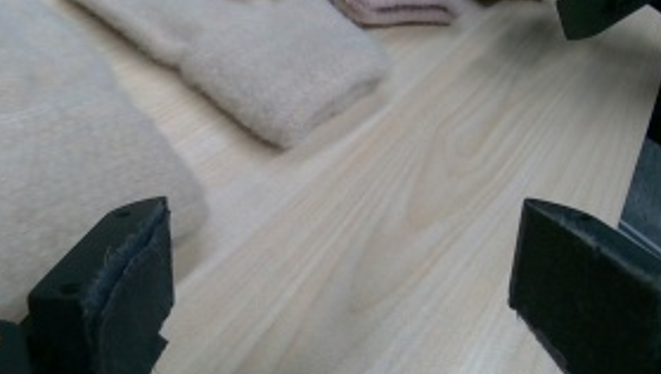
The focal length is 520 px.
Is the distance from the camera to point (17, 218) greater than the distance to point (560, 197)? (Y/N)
N

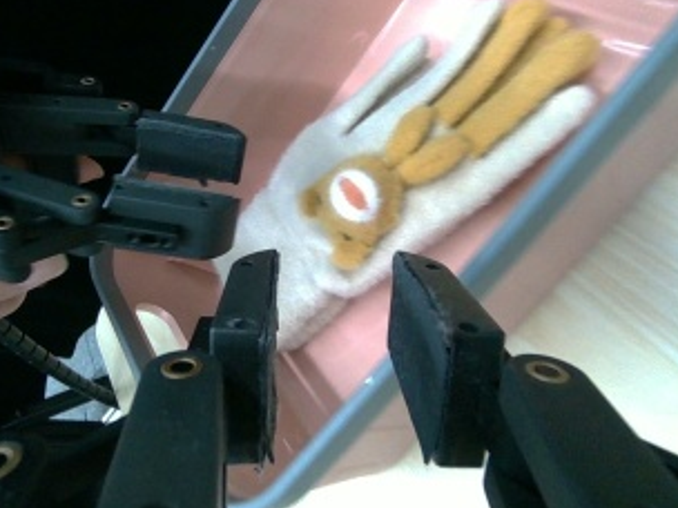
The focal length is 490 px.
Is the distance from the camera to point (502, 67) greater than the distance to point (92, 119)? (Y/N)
Y

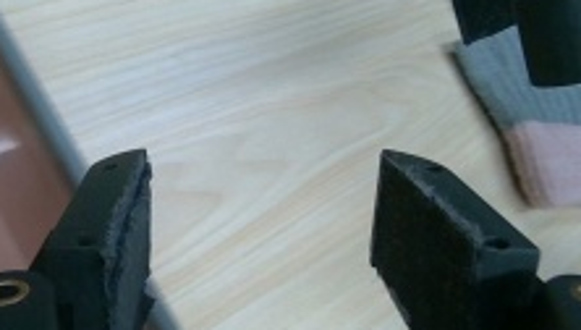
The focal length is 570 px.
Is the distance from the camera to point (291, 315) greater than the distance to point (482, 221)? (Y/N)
Y

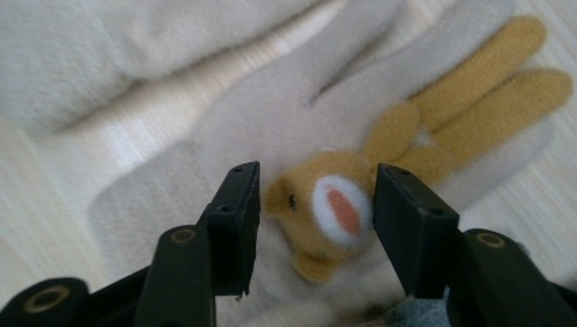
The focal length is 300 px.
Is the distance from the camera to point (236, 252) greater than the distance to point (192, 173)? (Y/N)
N

